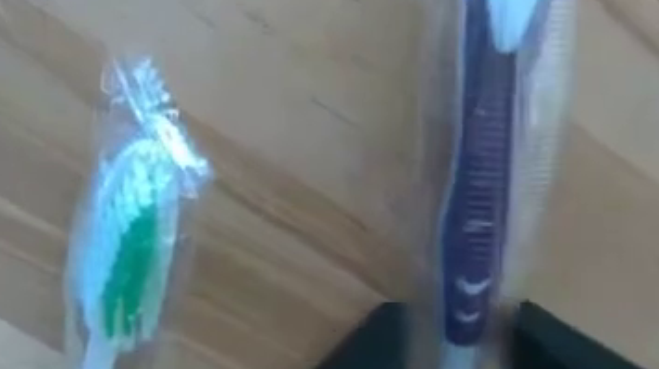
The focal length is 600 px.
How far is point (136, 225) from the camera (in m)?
0.090
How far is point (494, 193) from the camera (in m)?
0.086
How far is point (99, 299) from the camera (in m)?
0.094
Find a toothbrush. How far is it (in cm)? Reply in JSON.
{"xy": [121, 254], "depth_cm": 9.1}
